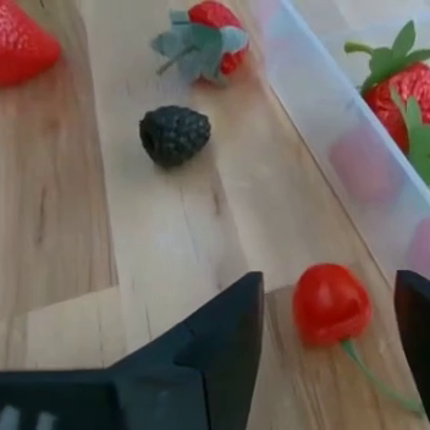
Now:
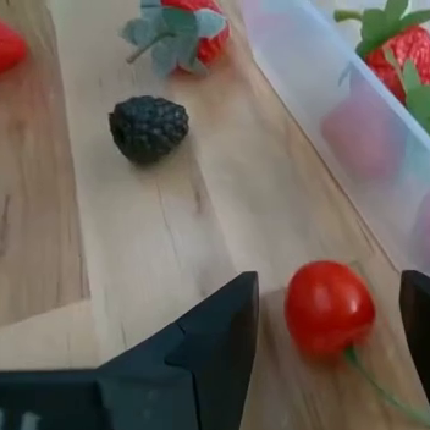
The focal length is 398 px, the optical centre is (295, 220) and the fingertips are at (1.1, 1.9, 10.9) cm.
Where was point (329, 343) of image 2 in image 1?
[330, 336]
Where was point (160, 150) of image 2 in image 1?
[184, 156]
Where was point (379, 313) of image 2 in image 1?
[374, 311]
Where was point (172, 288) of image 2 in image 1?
[192, 281]
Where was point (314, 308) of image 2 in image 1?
[318, 304]
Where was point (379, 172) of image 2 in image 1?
[377, 199]
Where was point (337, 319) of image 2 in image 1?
[337, 314]
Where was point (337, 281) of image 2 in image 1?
[338, 282]
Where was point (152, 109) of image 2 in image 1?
[179, 118]
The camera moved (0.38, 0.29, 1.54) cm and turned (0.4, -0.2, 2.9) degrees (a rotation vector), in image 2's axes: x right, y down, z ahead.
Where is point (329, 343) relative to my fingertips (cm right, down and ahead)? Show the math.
Same point in image 1: (330, 336)
Lens distortion: small
Corrected for the turn = (330, 336) rotated by (-0.4, 0.2, -2.9) degrees = (337, 337)
Shift in x = 337 - 329 = 8 px, too small to triangulate
Depth: about 10.4 cm
Right of the camera = (x - centre x) * depth / focal length = (329 - 295) * 10.4 / 398 = 0.9 cm
Down from the camera = (y - centre y) * depth / focal length = (343 - 220) * 10.4 / 398 = 3.2 cm
Offset = (right, down, depth) - fingertips = (0.9, 3.2, 10.4) - (1.1, 1.9, 10.9) = (-0.2, 1.3, -0.5) cm
Between the fingers? maybe
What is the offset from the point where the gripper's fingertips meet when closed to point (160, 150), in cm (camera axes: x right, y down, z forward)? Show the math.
Same point in image 1: (184, 156)
Lens distortion: small
Corrected for the turn = (184, 156) rotated by (-0.4, 0.2, -2.9) degrees = (183, 165)
Shift in x = 183 - 160 = 23 px
Pixels from centre = 183 - 295 = -112 px
Depth = (focal length * move right - pixels from centre * move ahead) / shift = (398 * 0.38 - (-112) * 1.54) / 23 = (151.24 - (-172.48)) / 23 = 323.72 / 23 = 14.1 cm
Right of the camera = (x - centre x) * depth / focal length = (160 - 295) * 14.1 / 398 = -4.8 cm
Down from the camera = (y - centre y) * depth / focal length = (150 - 220) * 14.1 / 398 = -2.5 cm
Offset = (right, down, depth) - fingertips = (-4.8, -2.5, 14.1) - (1.1, 1.9, 10.9) = (-5.9, -4.4, 3.2) cm
Between the fingers? no
